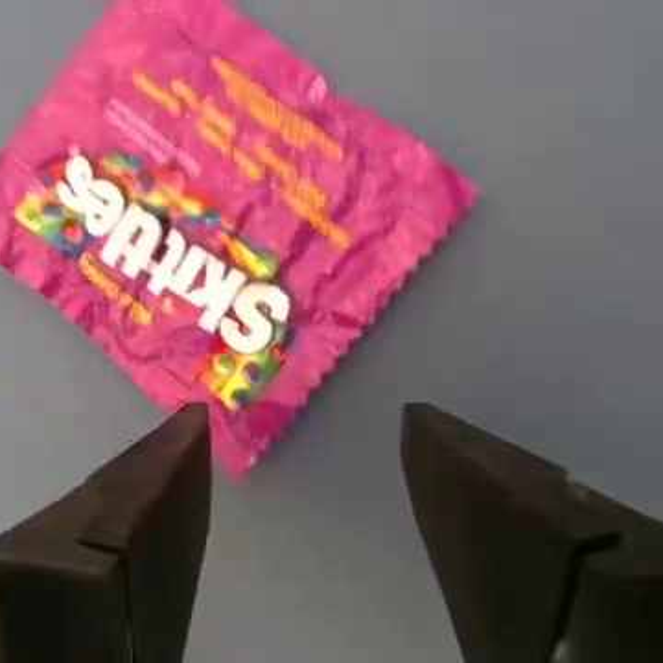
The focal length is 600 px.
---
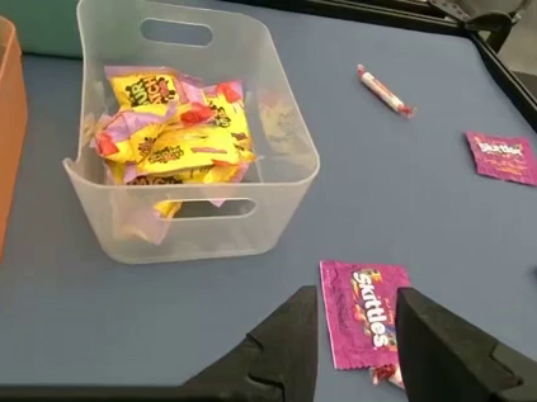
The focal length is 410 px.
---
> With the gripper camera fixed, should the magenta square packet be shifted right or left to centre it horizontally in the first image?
Right
